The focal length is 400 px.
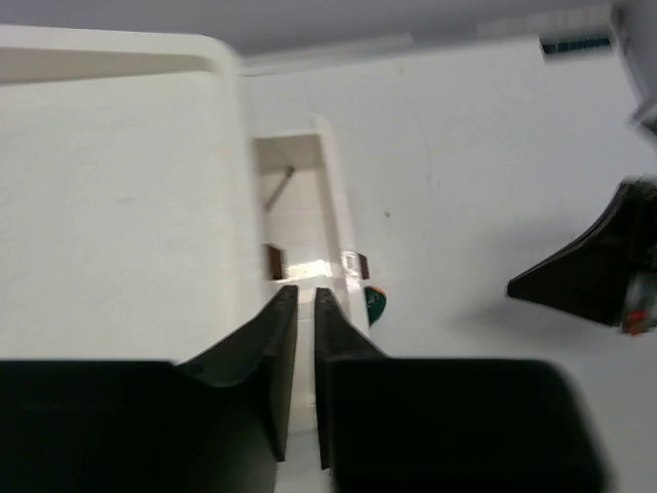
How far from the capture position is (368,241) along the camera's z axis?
483 mm

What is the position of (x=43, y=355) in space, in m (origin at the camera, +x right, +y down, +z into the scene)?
(-0.145, 0.055, 0.209)

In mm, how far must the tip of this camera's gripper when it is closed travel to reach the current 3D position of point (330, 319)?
43

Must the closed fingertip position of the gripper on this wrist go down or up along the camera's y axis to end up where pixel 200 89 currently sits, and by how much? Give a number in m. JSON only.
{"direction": "up", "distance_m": 0.116}

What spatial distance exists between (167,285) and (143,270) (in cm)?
1.6

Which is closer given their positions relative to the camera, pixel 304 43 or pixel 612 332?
pixel 612 332

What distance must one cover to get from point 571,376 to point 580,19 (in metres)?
0.497

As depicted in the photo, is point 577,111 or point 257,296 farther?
point 577,111

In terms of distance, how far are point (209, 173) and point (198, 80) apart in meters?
0.064

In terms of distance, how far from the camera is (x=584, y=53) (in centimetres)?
55.9

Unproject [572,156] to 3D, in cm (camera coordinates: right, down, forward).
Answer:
(33.0, -12.3, 52.3)

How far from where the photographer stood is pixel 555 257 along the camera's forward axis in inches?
12.02

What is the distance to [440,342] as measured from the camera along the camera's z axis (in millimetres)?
463

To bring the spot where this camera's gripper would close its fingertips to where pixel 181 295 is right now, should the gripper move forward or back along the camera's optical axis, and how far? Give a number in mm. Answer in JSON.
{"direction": "forward", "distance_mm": 69}

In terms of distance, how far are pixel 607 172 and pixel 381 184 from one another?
0.301 m

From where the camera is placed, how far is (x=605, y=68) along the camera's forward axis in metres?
0.557

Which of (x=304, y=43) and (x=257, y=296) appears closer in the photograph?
(x=257, y=296)

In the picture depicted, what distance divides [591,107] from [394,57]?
10.89 inches

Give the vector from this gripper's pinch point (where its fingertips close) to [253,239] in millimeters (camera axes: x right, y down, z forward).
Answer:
(-33, -23, 82)

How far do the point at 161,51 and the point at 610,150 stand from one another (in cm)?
55.8

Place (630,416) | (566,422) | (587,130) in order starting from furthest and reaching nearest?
1. (587,130)
2. (630,416)
3. (566,422)

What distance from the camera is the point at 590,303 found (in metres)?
0.293

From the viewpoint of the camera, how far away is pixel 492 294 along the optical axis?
478 mm

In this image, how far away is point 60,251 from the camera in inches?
8.72

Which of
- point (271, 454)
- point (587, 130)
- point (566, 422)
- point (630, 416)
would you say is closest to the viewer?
point (566, 422)

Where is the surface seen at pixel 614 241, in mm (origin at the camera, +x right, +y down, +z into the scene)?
(200, -6, 271)

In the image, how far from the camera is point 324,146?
13.91 inches
